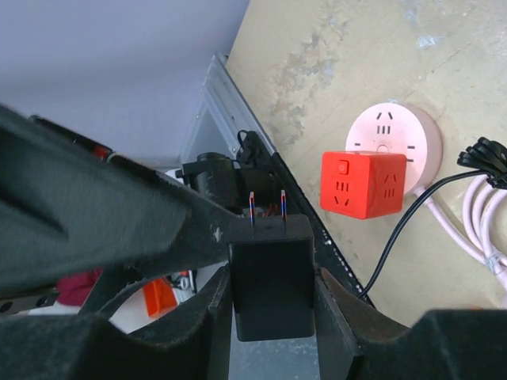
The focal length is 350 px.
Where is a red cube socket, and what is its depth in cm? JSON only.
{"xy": [361, 174], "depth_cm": 31.1}
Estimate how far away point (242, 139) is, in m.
0.60
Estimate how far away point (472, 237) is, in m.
0.31
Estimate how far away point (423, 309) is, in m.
0.37
